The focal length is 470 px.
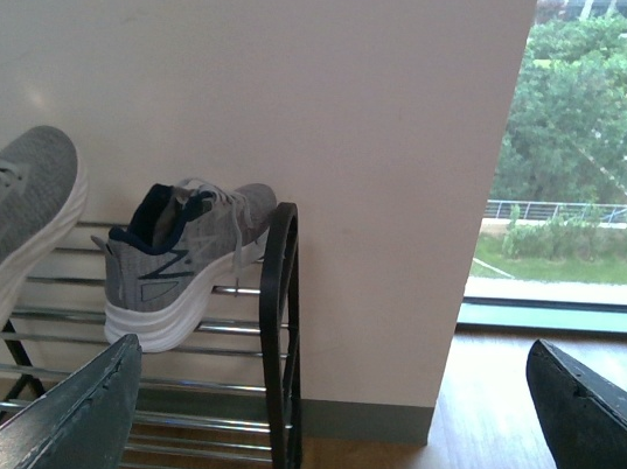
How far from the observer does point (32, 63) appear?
0.529m

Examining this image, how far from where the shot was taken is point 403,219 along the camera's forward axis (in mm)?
601

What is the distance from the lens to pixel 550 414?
3.59 inches

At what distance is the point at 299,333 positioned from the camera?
66.3cm

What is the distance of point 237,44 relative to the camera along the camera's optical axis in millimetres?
503

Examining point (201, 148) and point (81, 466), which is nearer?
point (81, 466)

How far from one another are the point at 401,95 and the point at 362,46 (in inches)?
2.69

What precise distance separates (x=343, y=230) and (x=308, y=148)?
12.0 centimetres

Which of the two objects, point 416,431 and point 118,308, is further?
point 416,431

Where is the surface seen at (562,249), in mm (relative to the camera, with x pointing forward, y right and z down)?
(1119, 591, 35)

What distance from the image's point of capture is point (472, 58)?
1.641 feet

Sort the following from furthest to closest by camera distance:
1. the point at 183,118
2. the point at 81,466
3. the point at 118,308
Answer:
1. the point at 183,118
2. the point at 118,308
3. the point at 81,466

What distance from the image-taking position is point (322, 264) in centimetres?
63.8

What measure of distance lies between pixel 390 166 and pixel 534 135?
0.547 m

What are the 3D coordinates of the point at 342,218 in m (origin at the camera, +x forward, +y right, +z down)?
(0.603, 0.037, -0.020)

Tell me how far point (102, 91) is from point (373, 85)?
31.5cm

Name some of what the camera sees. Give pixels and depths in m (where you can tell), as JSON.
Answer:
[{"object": "white wall", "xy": [308, 102], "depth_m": 0.530}, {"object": "window", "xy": [589, 137]}]

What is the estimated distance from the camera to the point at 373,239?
0.617 metres
